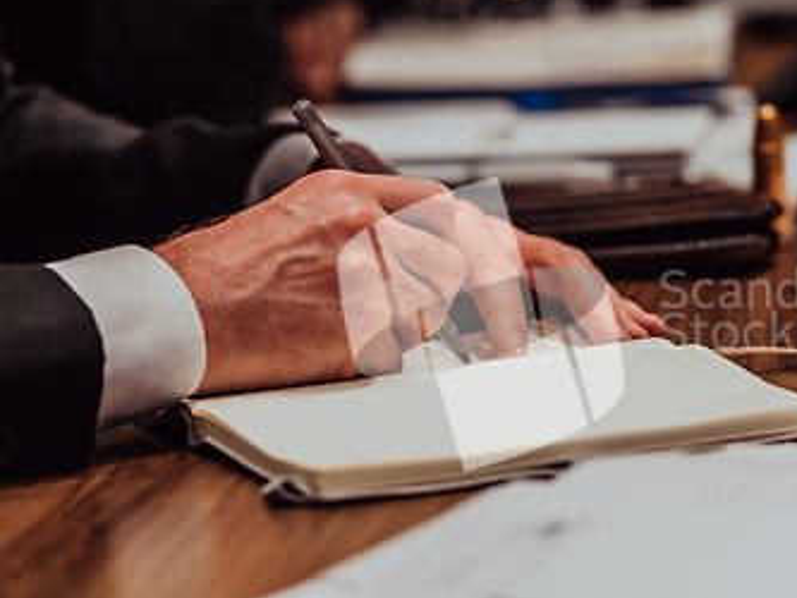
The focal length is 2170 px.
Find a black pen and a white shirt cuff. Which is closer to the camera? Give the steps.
Black pen: pixel (348, 166), depth: about 86.6 cm
White shirt cuff: pixel (140, 331), depth: about 75.8 cm
Comparison: 75.8 < 86.6
Closer to the camera: white shirt cuff
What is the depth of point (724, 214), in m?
0.972
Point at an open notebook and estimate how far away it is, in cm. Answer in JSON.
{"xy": [494, 415], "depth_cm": 72.4}
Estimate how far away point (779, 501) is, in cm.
64.1
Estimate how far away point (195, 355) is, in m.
0.765
